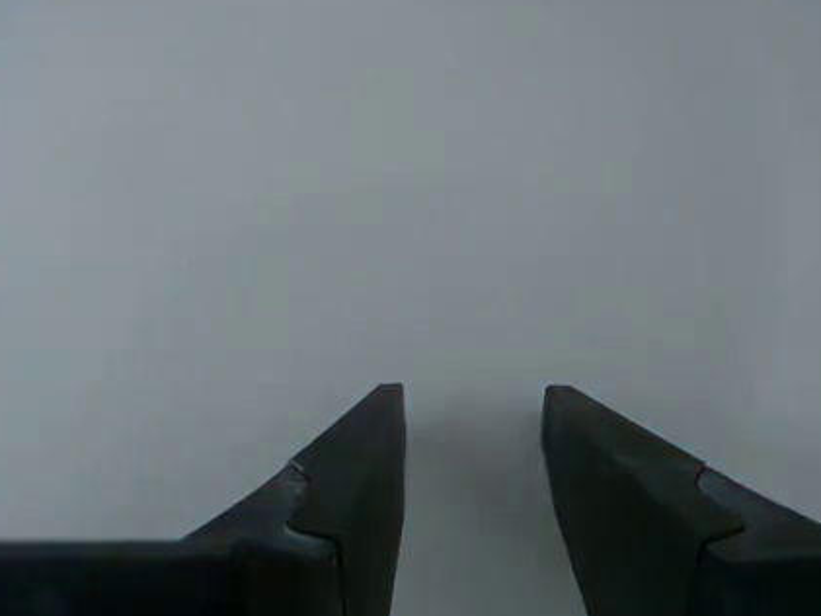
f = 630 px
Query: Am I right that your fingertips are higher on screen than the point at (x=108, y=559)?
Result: yes
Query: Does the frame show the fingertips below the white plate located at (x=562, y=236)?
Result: yes
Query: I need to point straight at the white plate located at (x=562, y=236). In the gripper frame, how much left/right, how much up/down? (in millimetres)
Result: right 18 mm, then up 25 mm
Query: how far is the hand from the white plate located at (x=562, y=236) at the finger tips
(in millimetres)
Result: 40 mm
